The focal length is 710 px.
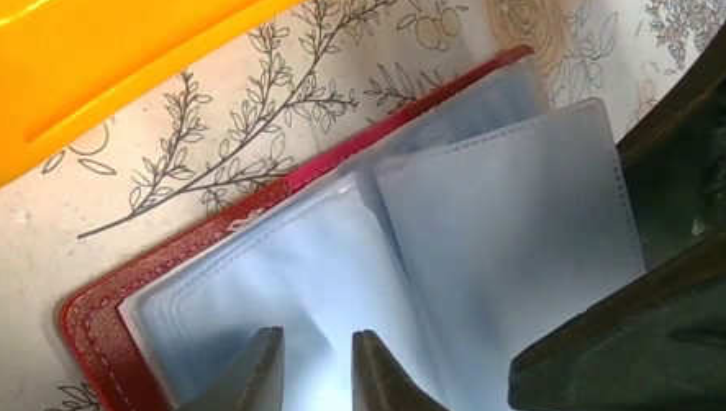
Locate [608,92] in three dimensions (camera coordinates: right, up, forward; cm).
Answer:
(8.7, 4.0, 25.8)

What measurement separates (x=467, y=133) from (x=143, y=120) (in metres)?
0.10

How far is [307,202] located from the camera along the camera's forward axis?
0.16 meters

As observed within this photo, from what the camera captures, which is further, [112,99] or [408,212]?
[408,212]

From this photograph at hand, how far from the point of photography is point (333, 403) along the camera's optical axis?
16.0cm

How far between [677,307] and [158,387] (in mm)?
102

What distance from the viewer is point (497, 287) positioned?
17.0 cm

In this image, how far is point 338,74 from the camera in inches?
6.91

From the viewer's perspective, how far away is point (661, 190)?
17.7 cm

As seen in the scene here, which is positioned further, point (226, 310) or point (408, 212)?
point (408, 212)

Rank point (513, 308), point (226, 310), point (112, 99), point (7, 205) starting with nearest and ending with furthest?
point (112, 99), point (7, 205), point (226, 310), point (513, 308)

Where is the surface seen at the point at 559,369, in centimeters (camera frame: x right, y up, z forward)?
(4.0, -3.4, 14.5)

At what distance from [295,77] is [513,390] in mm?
86

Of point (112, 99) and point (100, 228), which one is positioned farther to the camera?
point (100, 228)

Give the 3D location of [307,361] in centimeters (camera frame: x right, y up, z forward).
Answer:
(-1.3, -3.5, 15.7)

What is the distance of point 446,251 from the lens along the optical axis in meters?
0.17

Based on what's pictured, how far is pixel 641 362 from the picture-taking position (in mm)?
143

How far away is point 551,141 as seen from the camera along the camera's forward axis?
0.516 ft

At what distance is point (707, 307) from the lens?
5.35 inches

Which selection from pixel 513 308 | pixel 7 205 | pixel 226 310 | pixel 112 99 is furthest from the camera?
pixel 513 308

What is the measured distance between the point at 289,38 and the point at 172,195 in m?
0.05

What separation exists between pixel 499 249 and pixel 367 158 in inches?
1.54

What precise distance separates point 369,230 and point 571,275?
1.90 inches
